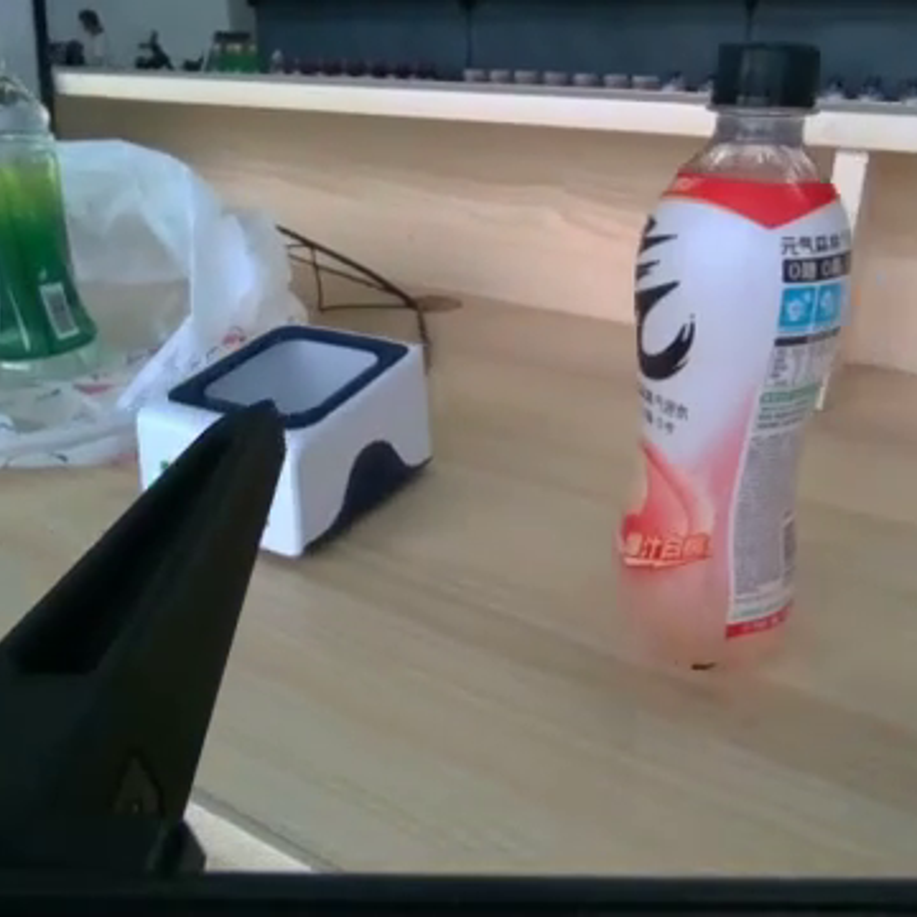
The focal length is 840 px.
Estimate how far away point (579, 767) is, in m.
0.28
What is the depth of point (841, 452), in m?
0.47
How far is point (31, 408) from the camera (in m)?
0.52
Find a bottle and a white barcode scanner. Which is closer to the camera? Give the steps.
Bottle: pixel (745, 240), depth: about 23.0 cm
White barcode scanner: pixel (337, 378), depth: about 40.7 cm
Compare the depths: 23.0 < 40.7
Closer to the camera: bottle
